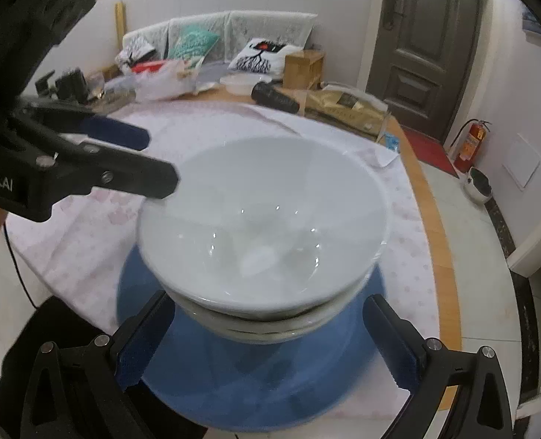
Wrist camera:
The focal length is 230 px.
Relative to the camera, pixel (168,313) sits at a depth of 0.094 m.
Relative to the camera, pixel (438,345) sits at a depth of 0.059 m.
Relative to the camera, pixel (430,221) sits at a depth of 0.265 m.
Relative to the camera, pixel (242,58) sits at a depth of 1.218 m.
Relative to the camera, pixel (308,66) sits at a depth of 0.884 m.
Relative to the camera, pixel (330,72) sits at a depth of 1.431 m.
